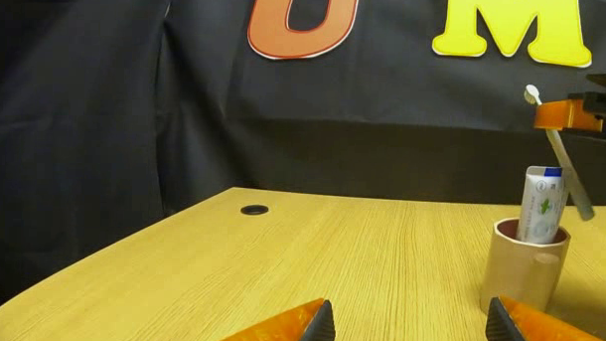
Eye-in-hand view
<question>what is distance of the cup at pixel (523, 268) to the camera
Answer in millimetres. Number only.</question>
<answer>203</answer>
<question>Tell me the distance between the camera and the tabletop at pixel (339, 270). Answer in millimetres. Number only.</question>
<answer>344</answer>
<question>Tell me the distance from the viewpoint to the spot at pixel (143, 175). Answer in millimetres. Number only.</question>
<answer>717</answer>
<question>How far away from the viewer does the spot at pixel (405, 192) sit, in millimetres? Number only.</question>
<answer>610</answer>
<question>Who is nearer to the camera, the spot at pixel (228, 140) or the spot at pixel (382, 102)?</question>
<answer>spot at pixel (382, 102)</answer>
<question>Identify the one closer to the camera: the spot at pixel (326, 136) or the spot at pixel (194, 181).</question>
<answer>spot at pixel (326, 136)</answer>
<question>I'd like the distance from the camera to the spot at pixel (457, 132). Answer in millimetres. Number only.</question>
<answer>542</answer>
